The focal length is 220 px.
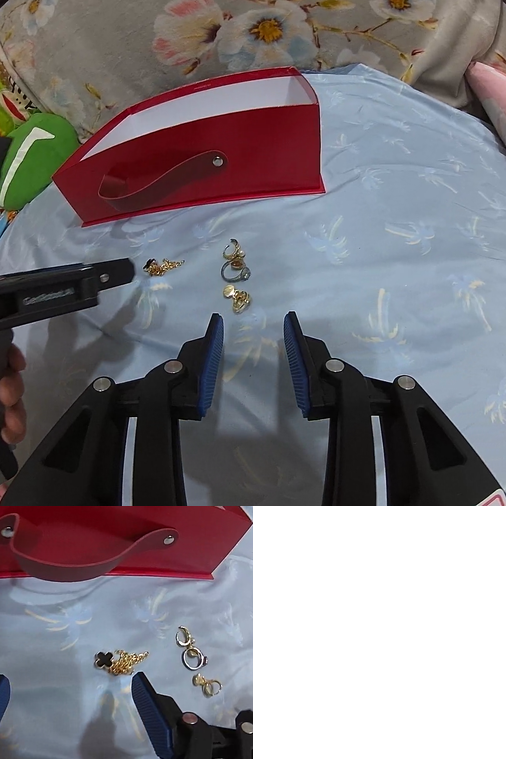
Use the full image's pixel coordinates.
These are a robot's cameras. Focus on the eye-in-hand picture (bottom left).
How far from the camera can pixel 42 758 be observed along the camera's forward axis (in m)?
0.11

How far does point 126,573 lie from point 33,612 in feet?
0.31

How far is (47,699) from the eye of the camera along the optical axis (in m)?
0.13

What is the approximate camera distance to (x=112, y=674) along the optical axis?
15.5 centimetres

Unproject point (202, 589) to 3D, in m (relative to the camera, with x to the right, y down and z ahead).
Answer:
(0.089, -0.046, 0.235)

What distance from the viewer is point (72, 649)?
0.498 feet

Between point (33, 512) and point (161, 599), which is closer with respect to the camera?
point (33, 512)

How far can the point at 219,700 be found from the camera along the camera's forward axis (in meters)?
0.18

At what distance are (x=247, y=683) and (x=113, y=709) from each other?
0.15m

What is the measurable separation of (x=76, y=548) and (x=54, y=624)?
62mm

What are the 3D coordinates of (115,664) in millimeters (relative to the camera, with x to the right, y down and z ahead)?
(-8, 23, 157)

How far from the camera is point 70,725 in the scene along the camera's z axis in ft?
0.42

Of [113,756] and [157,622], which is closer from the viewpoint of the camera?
[113,756]

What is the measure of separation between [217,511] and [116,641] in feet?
0.47

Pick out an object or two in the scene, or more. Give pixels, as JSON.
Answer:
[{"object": "gold hoop earring", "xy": [184, 636]}, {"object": "silver ring", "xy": [195, 659]}]

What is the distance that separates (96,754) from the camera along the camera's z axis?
0.13 m

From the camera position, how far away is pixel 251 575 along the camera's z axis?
1.009 feet

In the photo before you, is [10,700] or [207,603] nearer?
[10,700]
